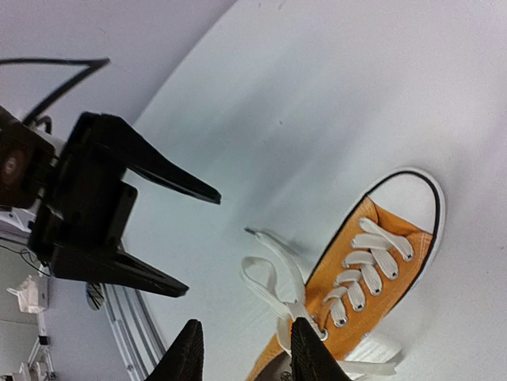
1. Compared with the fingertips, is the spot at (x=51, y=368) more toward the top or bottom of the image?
bottom
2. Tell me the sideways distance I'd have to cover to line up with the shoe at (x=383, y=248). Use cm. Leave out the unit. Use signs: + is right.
9.5
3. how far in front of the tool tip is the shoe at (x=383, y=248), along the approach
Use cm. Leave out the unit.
8.0
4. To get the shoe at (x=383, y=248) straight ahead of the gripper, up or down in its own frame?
down
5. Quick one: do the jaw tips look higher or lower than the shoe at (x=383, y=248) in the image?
lower
